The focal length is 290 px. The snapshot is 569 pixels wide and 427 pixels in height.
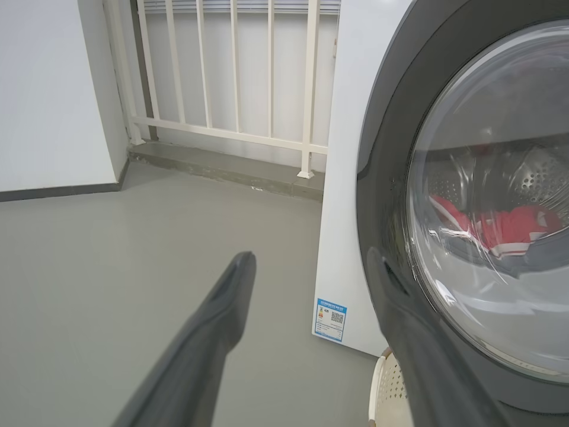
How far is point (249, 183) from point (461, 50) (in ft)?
3.25

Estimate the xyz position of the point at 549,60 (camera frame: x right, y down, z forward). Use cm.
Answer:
(29.6, -17.2, 28.0)

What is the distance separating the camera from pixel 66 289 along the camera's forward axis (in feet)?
2.34

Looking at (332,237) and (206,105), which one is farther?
(206,105)

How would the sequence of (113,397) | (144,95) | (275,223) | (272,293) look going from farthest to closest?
(144,95) > (275,223) > (272,293) > (113,397)

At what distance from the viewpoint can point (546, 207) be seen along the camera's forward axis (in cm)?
36.8

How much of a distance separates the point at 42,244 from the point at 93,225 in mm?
131

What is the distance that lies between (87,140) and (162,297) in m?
0.71

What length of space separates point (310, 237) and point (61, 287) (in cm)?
63.9

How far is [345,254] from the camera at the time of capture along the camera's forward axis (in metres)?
0.49

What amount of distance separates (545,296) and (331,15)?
0.95 meters

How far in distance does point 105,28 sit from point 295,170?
0.91 metres

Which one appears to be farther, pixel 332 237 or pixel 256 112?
pixel 256 112

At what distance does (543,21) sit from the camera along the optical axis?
0.25 m

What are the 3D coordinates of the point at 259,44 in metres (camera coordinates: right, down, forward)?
(-0.089, -0.606, 1.040)

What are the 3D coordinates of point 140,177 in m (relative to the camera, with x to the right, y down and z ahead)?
(-0.594, -0.152, 1.277)

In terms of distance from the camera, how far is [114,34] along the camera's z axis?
1.19 meters

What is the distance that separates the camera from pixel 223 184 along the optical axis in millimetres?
1252

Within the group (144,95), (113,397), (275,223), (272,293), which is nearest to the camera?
(113,397)

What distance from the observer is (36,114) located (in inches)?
39.00

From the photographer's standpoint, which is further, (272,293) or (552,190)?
(272,293)

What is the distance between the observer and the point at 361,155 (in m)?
0.37

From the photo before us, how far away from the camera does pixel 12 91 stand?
0.94 meters
